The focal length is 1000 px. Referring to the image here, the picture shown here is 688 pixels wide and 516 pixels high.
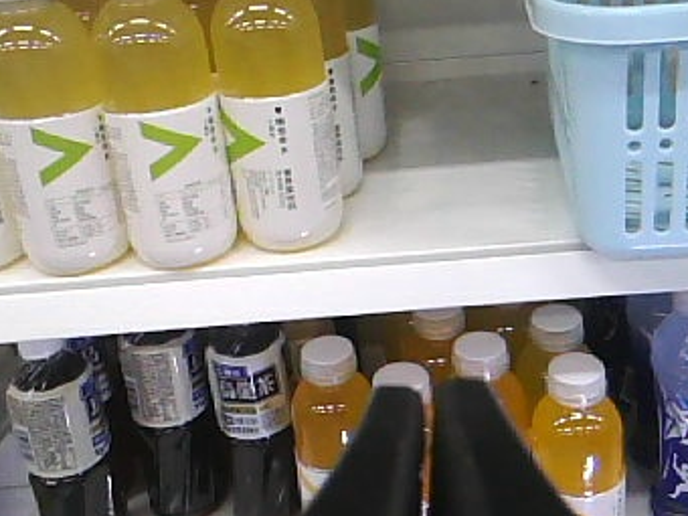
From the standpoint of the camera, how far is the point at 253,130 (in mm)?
581

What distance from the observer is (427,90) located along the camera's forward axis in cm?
87.4

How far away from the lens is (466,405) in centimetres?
11.3

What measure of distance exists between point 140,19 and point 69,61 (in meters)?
0.049

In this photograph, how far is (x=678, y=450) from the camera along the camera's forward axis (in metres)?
0.739

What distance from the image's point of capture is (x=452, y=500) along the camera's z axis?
93mm

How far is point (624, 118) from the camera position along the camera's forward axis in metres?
0.516

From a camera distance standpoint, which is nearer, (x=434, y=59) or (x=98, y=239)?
(x=98, y=239)

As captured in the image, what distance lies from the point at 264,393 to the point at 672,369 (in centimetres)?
30.5

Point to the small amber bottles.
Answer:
(579, 436)

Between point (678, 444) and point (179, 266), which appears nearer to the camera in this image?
point (179, 266)

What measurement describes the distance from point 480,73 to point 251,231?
362 mm

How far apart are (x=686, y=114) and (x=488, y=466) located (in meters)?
0.456

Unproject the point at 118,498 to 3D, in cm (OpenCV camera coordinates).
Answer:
(-17.6, 18.9, 81.8)

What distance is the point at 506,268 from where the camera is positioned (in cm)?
59.4

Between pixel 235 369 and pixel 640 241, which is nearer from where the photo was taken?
pixel 640 241

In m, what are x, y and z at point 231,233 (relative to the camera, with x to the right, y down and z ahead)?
(-0.069, -0.015, 0.622)

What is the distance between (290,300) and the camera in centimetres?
61.0
